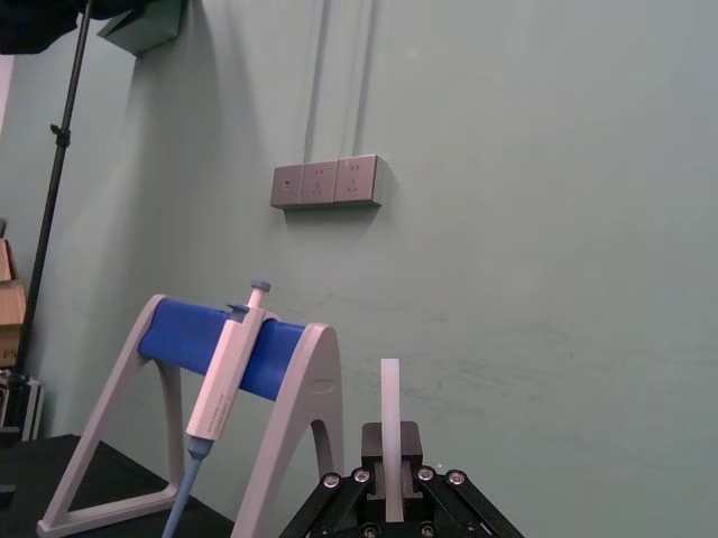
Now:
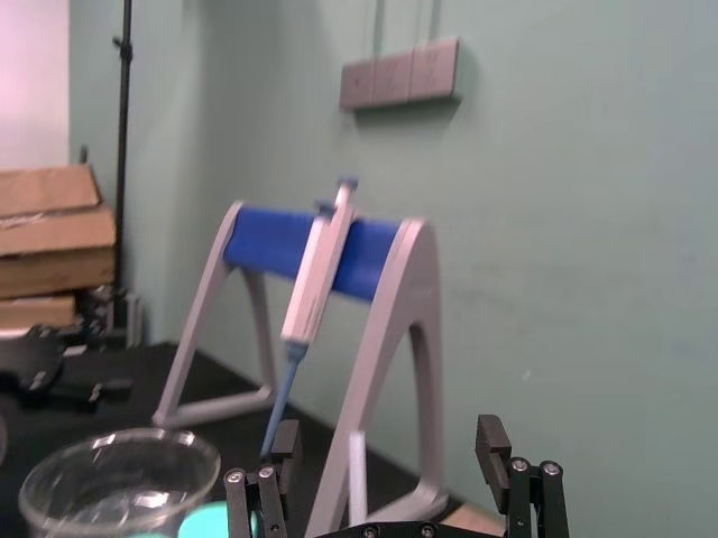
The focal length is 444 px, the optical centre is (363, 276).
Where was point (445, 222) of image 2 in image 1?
[365, 316]
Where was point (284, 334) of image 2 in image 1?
[188, 431]
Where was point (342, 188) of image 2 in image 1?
[255, 292]
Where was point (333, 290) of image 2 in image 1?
[241, 387]
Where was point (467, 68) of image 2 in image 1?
[384, 181]
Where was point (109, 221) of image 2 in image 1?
[20, 299]
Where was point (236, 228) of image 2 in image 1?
[153, 320]
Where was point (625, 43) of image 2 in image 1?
[510, 172]
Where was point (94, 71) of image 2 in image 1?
[27, 148]
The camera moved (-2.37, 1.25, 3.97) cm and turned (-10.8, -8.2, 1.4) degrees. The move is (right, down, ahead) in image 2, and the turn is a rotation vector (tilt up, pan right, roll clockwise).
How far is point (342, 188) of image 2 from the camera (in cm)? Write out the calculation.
In image 1: (255, 292)
Lens distortion: small
Without the rotation = (255, 292) rotated by (10.8, 8.2, -1.4) degrees = (319, 210)
Parallax in x = 319 − 342 = -23 px
Pixels from centre = 319 − 363 = -44 px
Depth = (focal length × move right − pixels from centre × move ahead) ÷ parallax = (444 × (-2.37) − (-44) × 3.97) ÷ (-23) = (-1052.28 − (-174.68)) ÷ (-23) = -877.6 ÷ (-23) = 38.2 cm
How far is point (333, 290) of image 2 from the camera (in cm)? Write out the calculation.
In image 1: (241, 387)
Lens distortion: small
Without the rotation = (241, 387) rotated by (10.8, 8.2, -1.4) degrees = (311, 301)
Parallax in x = 311 − 333 = -22 px
Pixels from centre = 311 − 363 = -52 px
Depth = (focal length × move right − pixels from centre × move ahead) ÷ parallax = (444 × (-2.37) − (-52) × 3.97) ÷ (-22) = (-1052.28 − (-206.44)) ÷ (-22) = -845.84 ÷ (-22) = 38.4 cm
